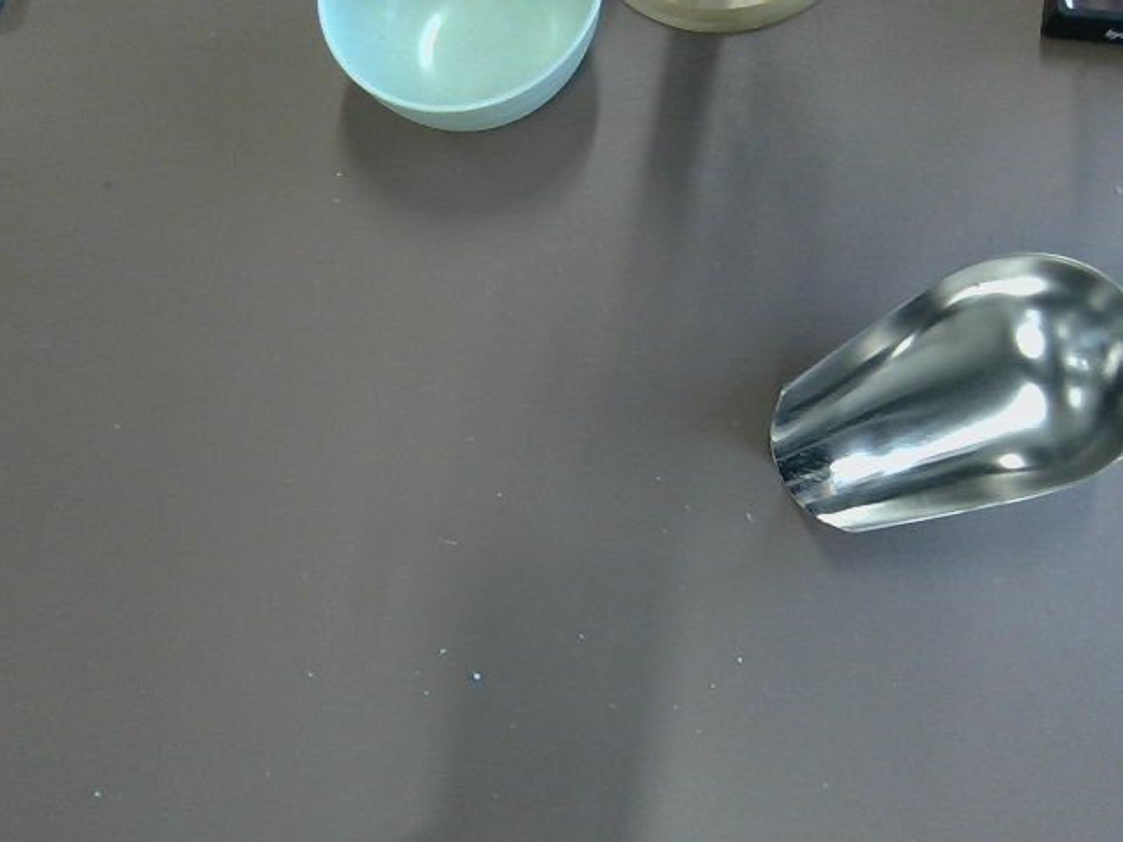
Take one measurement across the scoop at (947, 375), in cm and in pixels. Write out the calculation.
Real size: about 9.3 cm
Endpoints: (929, 287), (976, 509)
Size in the image = sqrt((976 - 929)^2 + (509 - 287)^2) = 227 px
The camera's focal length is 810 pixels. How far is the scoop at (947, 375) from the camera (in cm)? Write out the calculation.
Depth = focal length * real size / size in the image = 810 * 9.3 / 227 = 33.2 cm
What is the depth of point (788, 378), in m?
0.371
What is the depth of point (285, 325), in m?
0.411
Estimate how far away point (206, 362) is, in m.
0.414
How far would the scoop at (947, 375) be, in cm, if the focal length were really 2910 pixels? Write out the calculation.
Depth = focal length * real size / size in the image = 2910 * 9.3 / 227 = 119.2 cm
